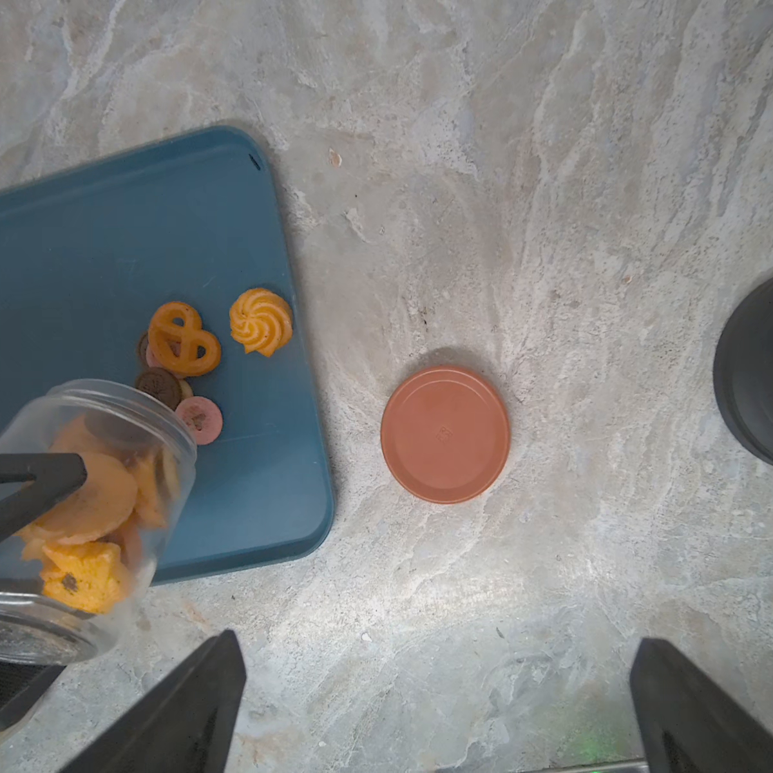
Going by the photo, to move the blue tray at (0,299) to where the brown lid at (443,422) is, would you go right or left? Right.
Is the brown lid too big across to fit between gripper fingers set to 160 mm? (yes/no) No.
Looking at the picture, would you say the jar is left or right of the brown lid? Left.
To be at the jar, must the brown lid go farther from the camera or closer to it? Closer.
Measured from the camera, is the jar closer or farther than the blue tray at (0,299)? Closer.
In the image, to move the jar to the blue tray at (0,299), is the direction down or up? Up.
